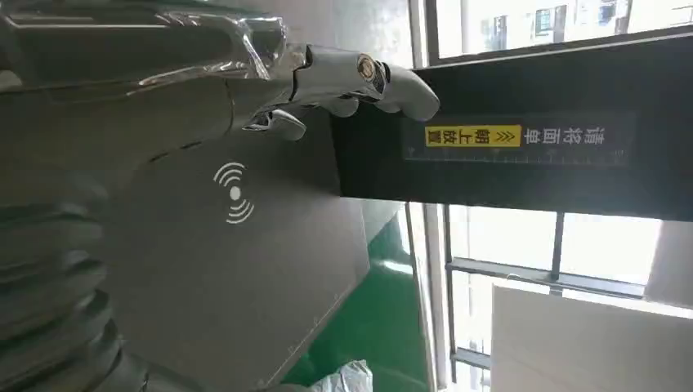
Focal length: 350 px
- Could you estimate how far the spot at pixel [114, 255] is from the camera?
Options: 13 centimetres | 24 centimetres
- 24 centimetres
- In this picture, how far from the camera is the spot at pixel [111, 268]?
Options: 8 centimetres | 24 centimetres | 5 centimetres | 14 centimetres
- 24 centimetres
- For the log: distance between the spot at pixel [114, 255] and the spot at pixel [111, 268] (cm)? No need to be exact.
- 1 centimetre
